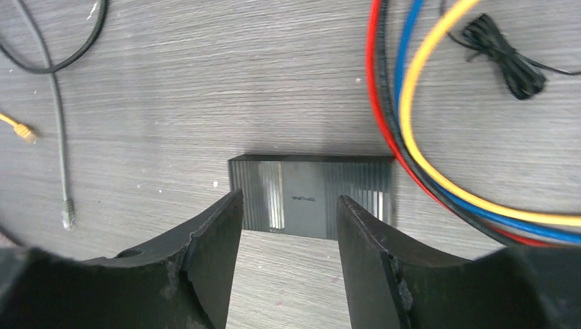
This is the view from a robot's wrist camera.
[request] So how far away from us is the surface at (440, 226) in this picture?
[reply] ~9.0 inches
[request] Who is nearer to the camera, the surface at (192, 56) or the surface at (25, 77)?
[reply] The surface at (192, 56)
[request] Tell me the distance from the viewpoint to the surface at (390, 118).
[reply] ~8.9 inches
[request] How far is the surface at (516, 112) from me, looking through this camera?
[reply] ~7.7 inches
